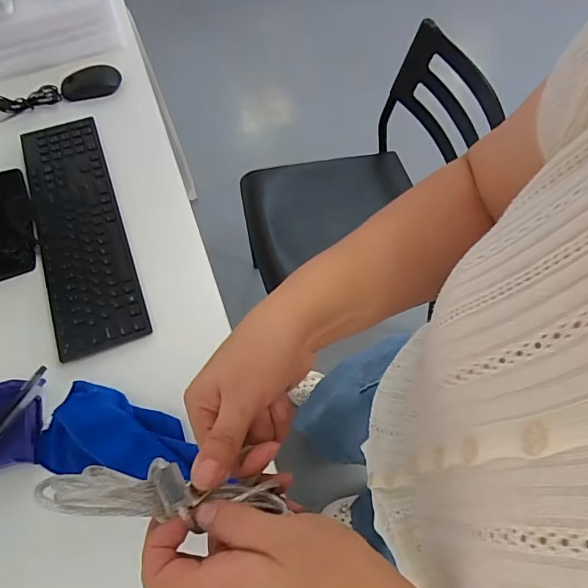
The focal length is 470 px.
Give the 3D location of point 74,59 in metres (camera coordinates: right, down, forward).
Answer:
(-0.402, -0.430, 0.852)

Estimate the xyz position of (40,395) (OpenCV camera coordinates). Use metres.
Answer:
(-0.323, 0.130, 0.595)

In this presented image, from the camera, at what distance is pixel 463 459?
23.3cm

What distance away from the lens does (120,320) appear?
637 millimetres

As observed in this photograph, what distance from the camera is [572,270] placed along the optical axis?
18.6 cm

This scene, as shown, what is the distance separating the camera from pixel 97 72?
2.718 ft

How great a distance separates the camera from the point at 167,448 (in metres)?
0.562

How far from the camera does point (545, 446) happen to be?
18.6 cm

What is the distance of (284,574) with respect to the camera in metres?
0.223

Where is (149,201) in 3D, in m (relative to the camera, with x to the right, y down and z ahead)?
(-0.319, -0.206, 1.033)

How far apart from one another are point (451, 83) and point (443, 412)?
85.2cm

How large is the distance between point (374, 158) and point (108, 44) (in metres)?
0.638

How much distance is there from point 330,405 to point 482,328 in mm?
492

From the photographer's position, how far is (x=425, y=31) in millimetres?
903

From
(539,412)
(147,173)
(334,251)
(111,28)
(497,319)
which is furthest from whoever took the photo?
(147,173)

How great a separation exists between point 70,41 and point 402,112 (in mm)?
667

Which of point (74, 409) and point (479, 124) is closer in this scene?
point (74, 409)

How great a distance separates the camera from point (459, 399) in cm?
23.6

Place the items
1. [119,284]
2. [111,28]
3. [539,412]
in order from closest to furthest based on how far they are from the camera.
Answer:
[539,412] < [119,284] < [111,28]

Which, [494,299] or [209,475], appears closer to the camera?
[494,299]

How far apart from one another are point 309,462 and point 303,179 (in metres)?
0.740

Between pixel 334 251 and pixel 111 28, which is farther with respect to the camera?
pixel 111 28

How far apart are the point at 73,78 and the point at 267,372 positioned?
0.786 m
